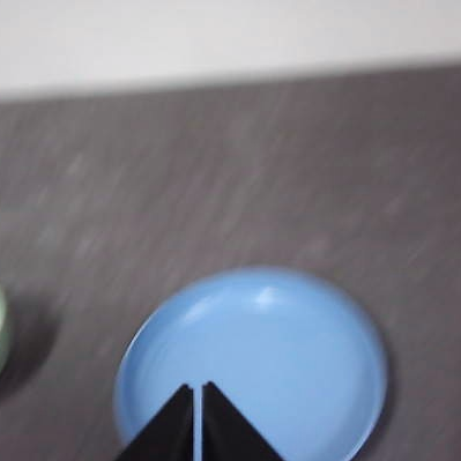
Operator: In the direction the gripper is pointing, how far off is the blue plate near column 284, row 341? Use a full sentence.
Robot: The approach-axis offset between the TCP and the blue plate near column 284, row 341 is 274 mm.
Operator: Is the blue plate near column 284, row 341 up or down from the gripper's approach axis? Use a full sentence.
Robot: To aim directly at the blue plate near column 284, row 341, the end effector must shift, in its own frame, down.
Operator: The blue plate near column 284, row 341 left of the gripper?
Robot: no
